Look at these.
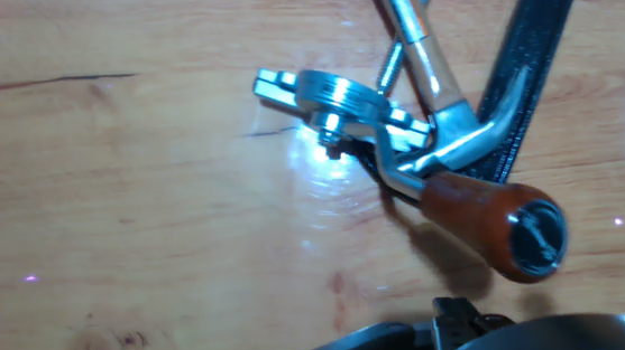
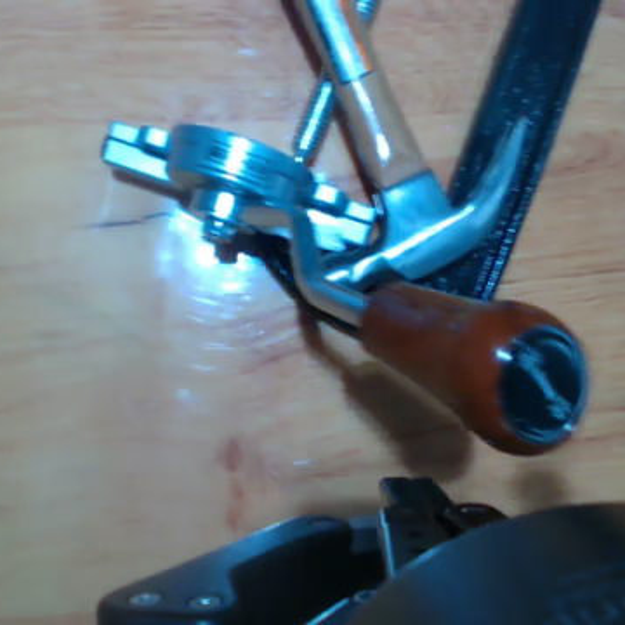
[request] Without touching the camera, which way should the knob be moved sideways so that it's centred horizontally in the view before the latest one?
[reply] Left
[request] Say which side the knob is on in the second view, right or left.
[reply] Right
